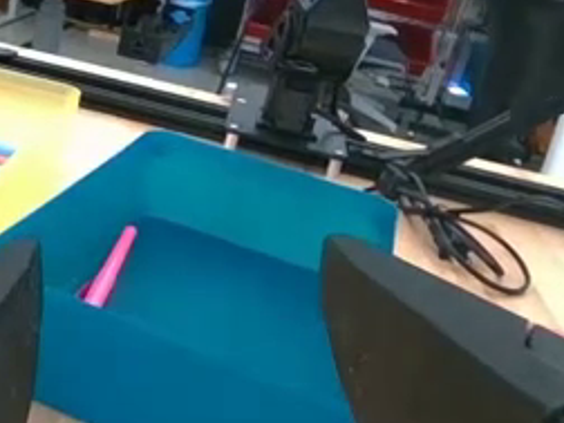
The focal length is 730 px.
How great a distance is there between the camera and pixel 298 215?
0.554 metres

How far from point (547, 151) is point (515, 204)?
3386 mm

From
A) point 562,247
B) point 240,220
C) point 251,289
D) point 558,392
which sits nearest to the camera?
point 558,392

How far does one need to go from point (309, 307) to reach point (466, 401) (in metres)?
0.432

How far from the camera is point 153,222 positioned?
55.6cm

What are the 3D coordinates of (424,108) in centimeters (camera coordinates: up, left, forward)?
(57.1, -74.6, 417.5)

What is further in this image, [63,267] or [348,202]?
[348,202]

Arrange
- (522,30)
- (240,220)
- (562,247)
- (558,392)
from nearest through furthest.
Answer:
(558,392), (522,30), (240,220), (562,247)

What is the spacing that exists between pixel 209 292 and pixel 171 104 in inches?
14.66

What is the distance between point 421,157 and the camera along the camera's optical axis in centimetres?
77.2

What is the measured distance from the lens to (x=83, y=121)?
2.320 feet

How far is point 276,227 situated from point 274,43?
275 mm

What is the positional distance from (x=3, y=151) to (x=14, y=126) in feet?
0.198

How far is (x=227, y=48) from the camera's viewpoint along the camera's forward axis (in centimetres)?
487.7

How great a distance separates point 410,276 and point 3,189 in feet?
1.272

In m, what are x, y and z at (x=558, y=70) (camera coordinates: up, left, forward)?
(0.078, -0.147, 0.430)

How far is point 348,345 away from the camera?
0.339 feet

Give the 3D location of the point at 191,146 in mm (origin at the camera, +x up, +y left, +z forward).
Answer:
(49, 70, 549)

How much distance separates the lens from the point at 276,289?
1.695 ft

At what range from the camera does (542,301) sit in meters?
0.621

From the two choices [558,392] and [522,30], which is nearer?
[558,392]

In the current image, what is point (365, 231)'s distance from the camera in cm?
53.9

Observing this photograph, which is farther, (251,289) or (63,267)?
(251,289)
